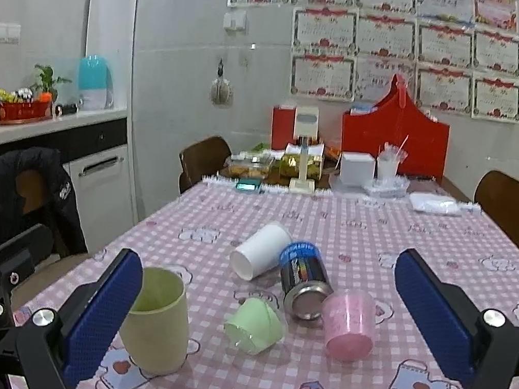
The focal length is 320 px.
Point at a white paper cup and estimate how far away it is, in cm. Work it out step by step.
Pixel: (261, 251)
Endpoints: (235, 273), (288, 231)
Size in the image = sqrt((288 - 235)^2 + (273 - 231)^2) = 68 px
True size: about 10.7 cm
Distance from the camera = focal length * true size / size in the image = 320 * 10.7 / 68 = 50.4 cm
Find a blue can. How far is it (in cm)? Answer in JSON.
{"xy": [303, 279], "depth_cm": 37.5}
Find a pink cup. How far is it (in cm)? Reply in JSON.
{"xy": [348, 323], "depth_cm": 30.6}
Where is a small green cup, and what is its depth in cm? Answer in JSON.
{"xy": [254, 326], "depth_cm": 30.8}
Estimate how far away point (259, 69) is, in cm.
137.1
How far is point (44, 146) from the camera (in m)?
1.030
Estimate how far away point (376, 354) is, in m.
0.315
